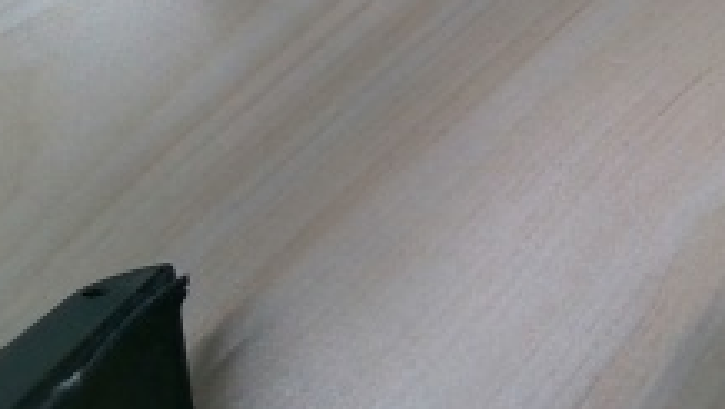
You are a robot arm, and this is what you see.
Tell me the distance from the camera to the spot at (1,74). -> 0.137 meters
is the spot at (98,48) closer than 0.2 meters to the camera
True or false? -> true
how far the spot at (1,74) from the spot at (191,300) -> 0.060 meters
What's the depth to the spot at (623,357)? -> 0.100 meters
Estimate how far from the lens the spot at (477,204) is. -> 0.115 meters
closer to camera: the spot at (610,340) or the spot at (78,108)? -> the spot at (610,340)
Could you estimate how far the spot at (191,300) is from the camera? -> 0.111 meters
